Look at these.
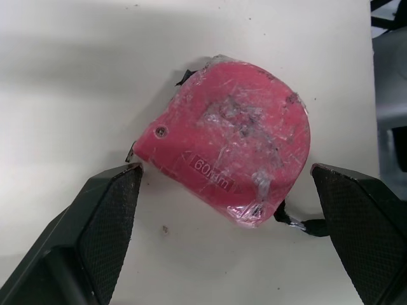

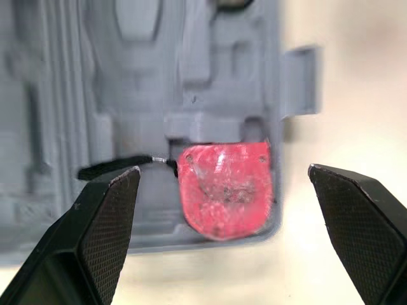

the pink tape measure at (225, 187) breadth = 2.2 in
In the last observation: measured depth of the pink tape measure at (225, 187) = 6.0 in
